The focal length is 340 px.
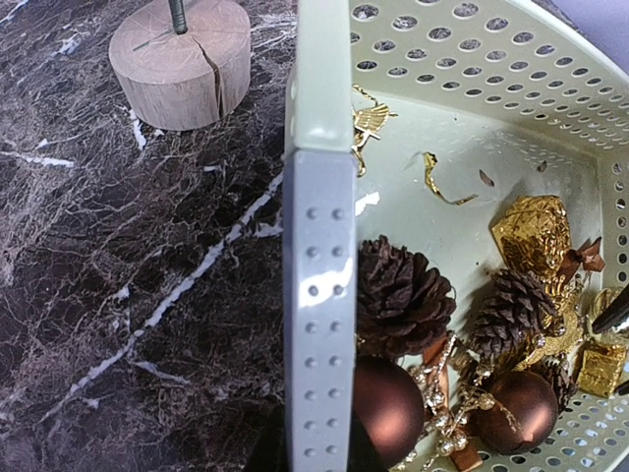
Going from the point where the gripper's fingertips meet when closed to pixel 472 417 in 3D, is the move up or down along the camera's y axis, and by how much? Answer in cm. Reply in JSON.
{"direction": "down", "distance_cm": 4.1}

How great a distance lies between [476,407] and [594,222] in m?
0.18

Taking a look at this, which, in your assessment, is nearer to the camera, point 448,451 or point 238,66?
point 448,451

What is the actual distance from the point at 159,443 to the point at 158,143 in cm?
19.0

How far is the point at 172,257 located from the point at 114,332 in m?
0.06

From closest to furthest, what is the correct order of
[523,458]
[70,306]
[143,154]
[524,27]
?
[524,27], [523,458], [70,306], [143,154]

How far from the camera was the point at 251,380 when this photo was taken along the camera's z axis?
17.5cm

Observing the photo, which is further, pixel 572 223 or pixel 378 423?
pixel 572 223

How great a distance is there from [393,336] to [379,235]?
0.04 meters

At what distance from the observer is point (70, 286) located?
0.17 m

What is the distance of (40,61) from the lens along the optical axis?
214 mm

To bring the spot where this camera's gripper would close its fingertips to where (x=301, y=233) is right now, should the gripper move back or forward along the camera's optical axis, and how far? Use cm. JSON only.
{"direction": "back", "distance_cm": 3.6}

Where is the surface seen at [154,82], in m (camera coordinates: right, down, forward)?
(-0.086, -0.088, 0.164)

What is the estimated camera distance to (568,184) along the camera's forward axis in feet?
0.62

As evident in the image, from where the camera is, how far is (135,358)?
16.9 centimetres

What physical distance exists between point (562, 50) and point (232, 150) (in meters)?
0.20

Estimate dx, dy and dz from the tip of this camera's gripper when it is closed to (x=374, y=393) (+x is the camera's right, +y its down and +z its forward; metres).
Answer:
(0.022, 0.001, 0.017)

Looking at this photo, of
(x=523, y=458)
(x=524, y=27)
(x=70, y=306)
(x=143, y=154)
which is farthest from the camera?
(x=143, y=154)

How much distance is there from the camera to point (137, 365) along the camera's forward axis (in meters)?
0.17

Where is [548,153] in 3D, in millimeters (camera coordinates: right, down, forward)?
(166, -57, 184)

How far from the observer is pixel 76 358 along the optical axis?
0.16m

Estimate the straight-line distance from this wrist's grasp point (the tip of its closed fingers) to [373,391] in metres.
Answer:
0.03

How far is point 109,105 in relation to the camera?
21.0 centimetres

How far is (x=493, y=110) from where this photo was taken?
159 millimetres

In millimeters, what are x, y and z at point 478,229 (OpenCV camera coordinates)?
(90, -4, 161)

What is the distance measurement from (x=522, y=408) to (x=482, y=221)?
0.328ft
